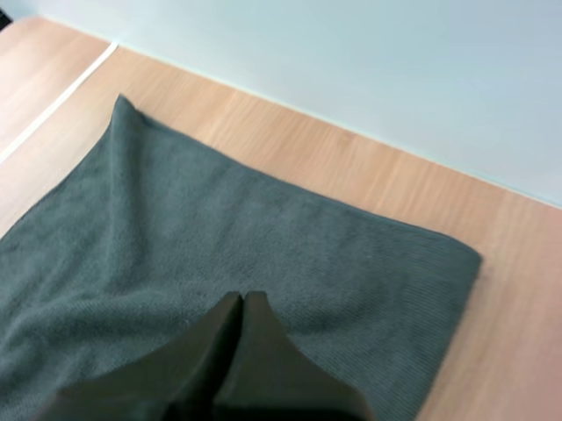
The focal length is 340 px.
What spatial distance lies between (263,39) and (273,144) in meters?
0.088

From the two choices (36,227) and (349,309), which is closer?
(349,309)

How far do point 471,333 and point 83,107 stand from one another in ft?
1.440

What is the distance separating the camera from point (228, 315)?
9.4cm

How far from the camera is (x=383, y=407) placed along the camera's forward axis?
209mm

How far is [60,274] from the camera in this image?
29.4 centimetres

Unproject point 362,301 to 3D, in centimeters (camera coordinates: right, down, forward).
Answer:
(5.4, 6.2, 23.8)

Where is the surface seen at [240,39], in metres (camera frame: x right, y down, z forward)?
(-0.037, -0.146, 0.282)

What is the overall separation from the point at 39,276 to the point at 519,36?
38.3 cm

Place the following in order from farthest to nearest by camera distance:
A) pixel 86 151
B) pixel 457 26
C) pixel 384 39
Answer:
pixel 86 151 > pixel 384 39 > pixel 457 26

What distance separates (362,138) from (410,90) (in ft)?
0.244

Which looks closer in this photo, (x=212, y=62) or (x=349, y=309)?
(x=349, y=309)

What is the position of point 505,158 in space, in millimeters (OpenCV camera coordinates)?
(150, -37, 229)

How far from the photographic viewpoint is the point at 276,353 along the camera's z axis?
7.2 cm

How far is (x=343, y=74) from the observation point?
249 millimetres

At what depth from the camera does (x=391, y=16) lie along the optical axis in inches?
7.40

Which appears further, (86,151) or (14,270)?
(86,151)

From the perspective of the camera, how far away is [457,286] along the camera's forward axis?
229 millimetres

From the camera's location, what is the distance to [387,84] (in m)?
0.234

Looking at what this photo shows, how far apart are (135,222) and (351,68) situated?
22.0cm

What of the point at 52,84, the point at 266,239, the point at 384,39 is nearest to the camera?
the point at 384,39

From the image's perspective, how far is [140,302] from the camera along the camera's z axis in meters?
0.268

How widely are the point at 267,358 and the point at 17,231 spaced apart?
363 millimetres
